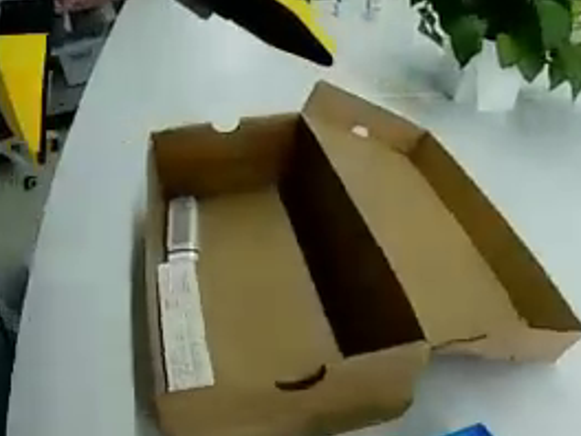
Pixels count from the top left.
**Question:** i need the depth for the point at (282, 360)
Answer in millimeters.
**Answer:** approx. 334 mm

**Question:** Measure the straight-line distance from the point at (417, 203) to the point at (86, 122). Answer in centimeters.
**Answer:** approx. 51.2 cm

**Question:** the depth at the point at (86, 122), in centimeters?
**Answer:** approx. 66.2 cm

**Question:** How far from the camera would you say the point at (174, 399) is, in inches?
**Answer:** approx. 8.5 in

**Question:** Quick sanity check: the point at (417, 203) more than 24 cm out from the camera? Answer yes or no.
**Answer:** yes

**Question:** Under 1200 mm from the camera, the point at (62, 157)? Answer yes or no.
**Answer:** yes

